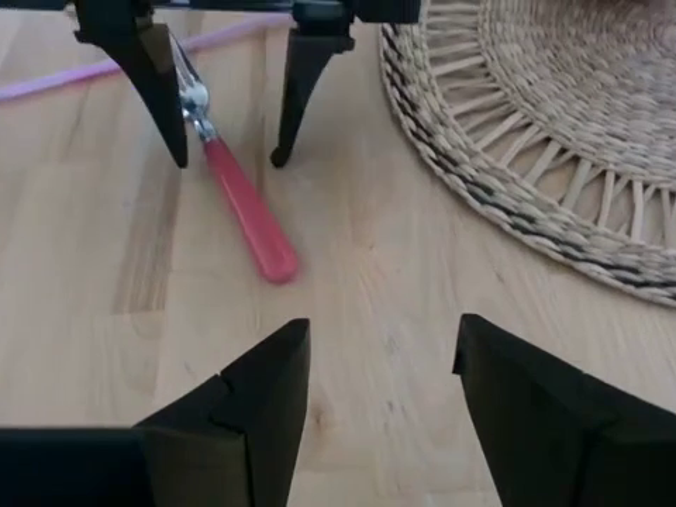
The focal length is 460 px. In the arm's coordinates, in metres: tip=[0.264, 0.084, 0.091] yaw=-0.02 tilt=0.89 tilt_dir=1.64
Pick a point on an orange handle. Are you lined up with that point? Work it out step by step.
Orange handle: at (272, 251)
Spot straight below the gripper: (385, 414)
Offset right in the picture ~ -0.052 m
Offset up in the picture ~ 0.079 m
Picture right, in the arm's axes = (cos(yaw), sin(yaw)) = (cos(-0.02), sin(-0.02)) = (1.000, -0.020)
Picture up, in the arm's axes = (-sin(yaw), cos(yaw)) = (0.020, 1.000)
Move = offset right * picture right + offset up * picture up = -0.052 * (1.000, -0.020) + 0.079 * (0.020, 1.000) = (-0.050, 0.080) m
New position = tip + move = (0.264, 0.084) + (-0.050, 0.080) = (0.214, 0.164) m
Length of the move = sqrt((-0.050)**2 + 0.080**2) = 0.094 m
Lined up (within 0.02 m)? 0.094 >= 0.02, so no
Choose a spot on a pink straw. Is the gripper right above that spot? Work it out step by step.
Pink straw: at (210, 40)
Spot straight below the gripper: (385, 414)
Offset right in the picture ~ -0.108 m
Offset up in the picture ~ 0.250 m
Picture right, in the arm's axes = (cos(yaw), sin(yaw)) = (cos(-0.02), sin(-0.02)) = (1.000, -0.020)
Picture up, in the arm's axes = (-sin(yaw), cos(yaw)) = (0.020, 1.000)
Move = offset right * picture right + offset up * picture up = -0.108 * (1.000, -0.020) + 0.250 * (0.020, 1.000) = (-0.103, 0.252) m
New position = tip + move = (0.264, 0.084) + (-0.103, 0.252) = (0.161, 0.336) m
Length of the move = sqrt((-0.103)**2 + 0.252**2) = 0.272 m
Lined up (within 0.02 m)? 0.272 >= 0.02, so no
